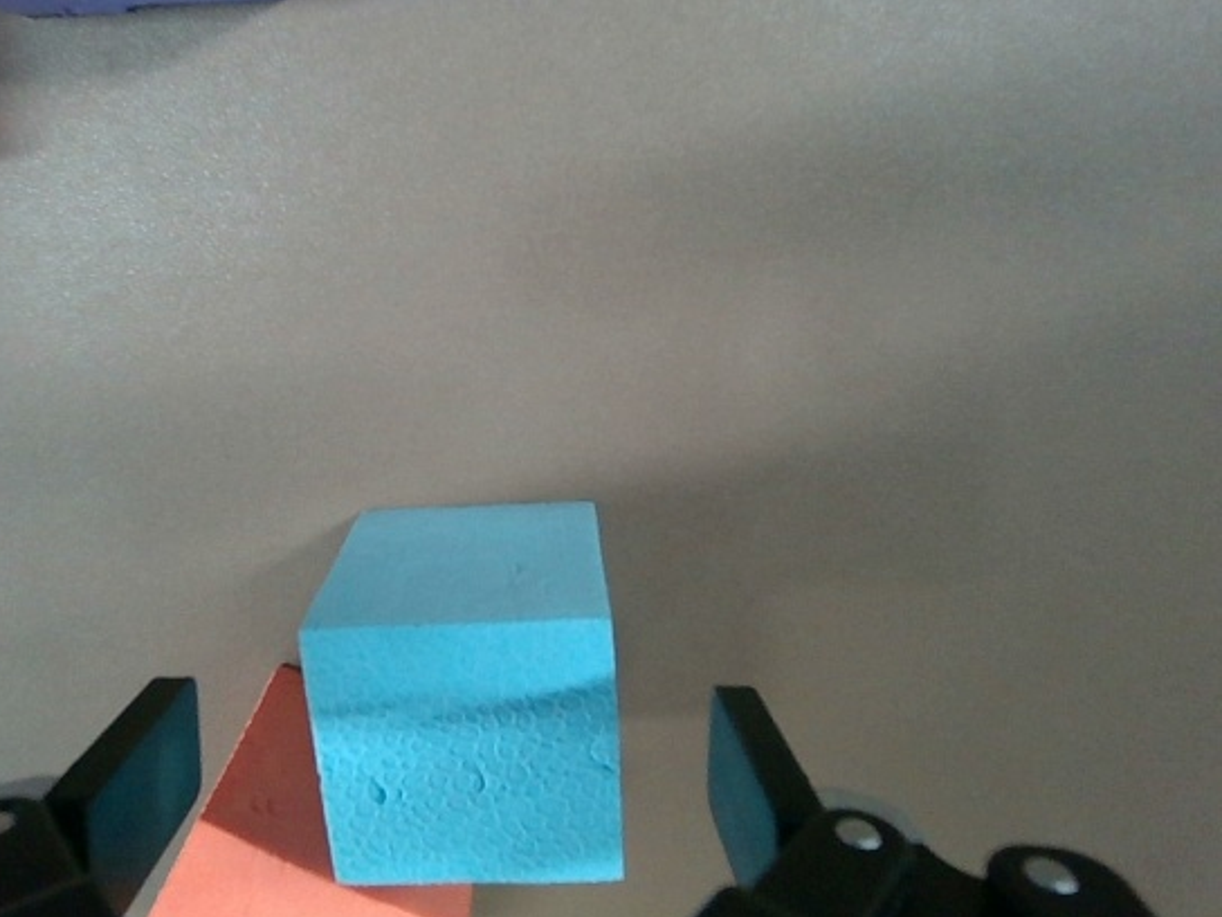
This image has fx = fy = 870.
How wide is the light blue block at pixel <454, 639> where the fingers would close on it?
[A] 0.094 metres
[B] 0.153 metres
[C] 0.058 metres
C
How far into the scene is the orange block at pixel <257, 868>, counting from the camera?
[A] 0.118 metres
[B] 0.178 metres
B
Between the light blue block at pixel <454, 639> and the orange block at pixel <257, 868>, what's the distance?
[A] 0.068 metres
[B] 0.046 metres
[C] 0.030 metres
A
